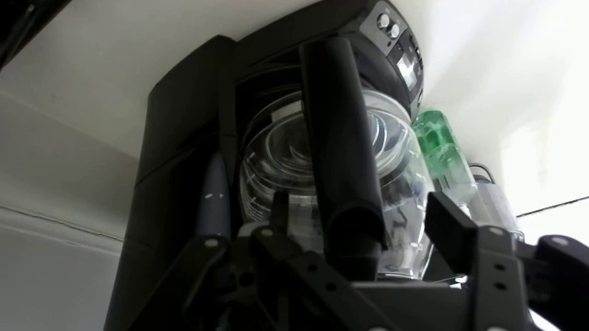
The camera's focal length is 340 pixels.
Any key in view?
no

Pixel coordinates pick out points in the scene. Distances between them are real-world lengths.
Judging from the image, how far is pixel (193, 271) from pixel (123, 128)?
about 12.2 inches

